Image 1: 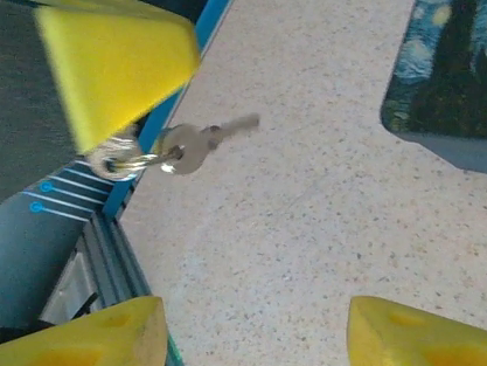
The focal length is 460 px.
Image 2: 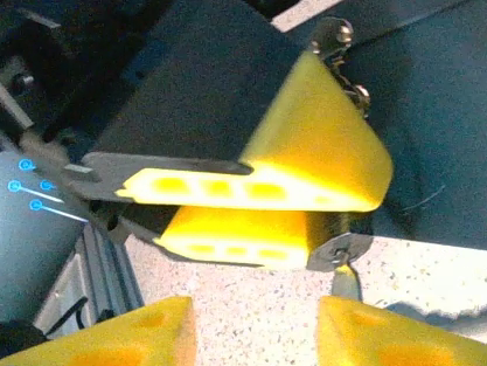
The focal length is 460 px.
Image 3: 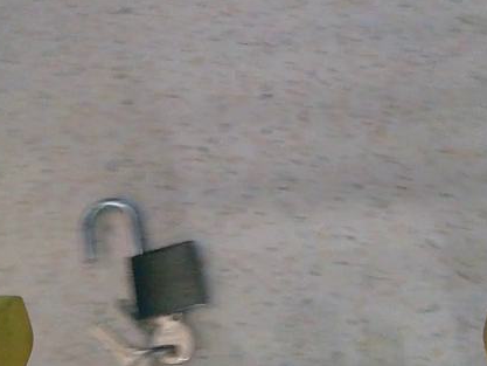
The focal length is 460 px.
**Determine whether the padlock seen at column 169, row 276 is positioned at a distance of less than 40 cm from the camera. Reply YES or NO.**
YES

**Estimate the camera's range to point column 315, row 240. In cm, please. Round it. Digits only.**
21

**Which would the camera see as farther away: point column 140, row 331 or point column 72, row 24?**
point column 72, row 24

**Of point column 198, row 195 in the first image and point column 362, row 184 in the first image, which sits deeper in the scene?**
point column 198, row 195 in the first image

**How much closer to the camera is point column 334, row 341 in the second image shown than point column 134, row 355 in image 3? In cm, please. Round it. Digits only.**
13

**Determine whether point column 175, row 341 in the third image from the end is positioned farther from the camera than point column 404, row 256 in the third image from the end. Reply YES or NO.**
YES

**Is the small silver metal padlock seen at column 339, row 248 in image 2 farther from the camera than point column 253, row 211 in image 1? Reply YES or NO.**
NO

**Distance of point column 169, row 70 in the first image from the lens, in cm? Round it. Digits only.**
12

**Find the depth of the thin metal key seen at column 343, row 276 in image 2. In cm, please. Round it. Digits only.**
13

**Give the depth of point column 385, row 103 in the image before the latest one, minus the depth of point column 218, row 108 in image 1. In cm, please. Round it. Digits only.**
-41

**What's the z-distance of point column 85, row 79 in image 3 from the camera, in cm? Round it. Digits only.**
25

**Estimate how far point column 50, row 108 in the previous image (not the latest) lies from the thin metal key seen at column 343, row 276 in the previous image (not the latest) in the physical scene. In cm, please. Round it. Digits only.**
9

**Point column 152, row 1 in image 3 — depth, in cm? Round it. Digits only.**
26

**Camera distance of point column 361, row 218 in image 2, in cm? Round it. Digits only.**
12

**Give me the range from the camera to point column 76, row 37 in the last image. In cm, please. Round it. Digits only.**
26

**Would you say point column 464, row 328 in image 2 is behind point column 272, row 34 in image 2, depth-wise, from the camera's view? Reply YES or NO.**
YES

